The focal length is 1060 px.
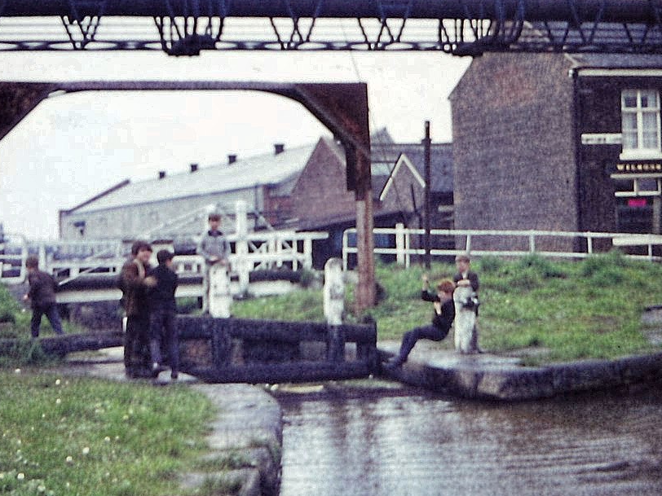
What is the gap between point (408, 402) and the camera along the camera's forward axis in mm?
13737

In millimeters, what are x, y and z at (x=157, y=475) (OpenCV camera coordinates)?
(-1187, 1558, 7316)

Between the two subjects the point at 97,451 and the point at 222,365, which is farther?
the point at 222,365

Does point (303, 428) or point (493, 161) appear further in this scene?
point (493, 161)

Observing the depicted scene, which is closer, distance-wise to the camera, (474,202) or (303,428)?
(303,428)

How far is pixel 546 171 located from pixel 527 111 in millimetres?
2165

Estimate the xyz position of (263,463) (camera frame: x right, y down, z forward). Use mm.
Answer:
(-511, 1639, 8108)

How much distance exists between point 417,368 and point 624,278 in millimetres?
10070

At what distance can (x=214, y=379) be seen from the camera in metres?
15.6

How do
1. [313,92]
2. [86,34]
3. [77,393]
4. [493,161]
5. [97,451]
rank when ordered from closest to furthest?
1. [97,451]
2. [77,393]
3. [86,34]
4. [313,92]
5. [493,161]

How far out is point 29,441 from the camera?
8.15 metres

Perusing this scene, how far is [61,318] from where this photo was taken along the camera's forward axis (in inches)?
945

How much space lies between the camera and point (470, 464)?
31.3 ft

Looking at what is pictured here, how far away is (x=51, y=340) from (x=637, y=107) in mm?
20187

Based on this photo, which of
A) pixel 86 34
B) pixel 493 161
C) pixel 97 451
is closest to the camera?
pixel 97 451

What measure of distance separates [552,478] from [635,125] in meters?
23.2

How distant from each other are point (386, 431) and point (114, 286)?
12311 mm

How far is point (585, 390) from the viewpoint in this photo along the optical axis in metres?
13.8

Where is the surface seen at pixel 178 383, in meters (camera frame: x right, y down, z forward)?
(-1.88, 1.66, 13.12)

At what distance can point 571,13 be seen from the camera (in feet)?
50.0

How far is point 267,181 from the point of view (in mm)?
50052

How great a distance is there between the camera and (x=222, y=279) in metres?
15.5

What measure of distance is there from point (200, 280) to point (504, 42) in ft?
32.7
